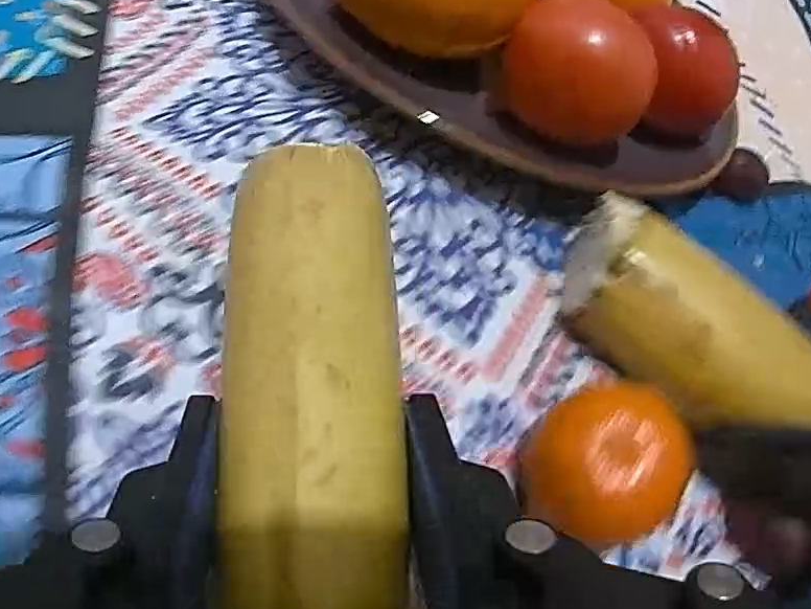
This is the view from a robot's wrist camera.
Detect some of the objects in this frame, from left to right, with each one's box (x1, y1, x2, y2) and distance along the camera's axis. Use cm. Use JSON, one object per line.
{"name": "orange fruit", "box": [519, 381, 695, 548], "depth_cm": 10.7}
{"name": "red tomato", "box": [631, 4, 740, 137], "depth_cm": 17.4}
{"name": "dark purple grape", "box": [712, 148, 769, 202], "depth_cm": 19.3}

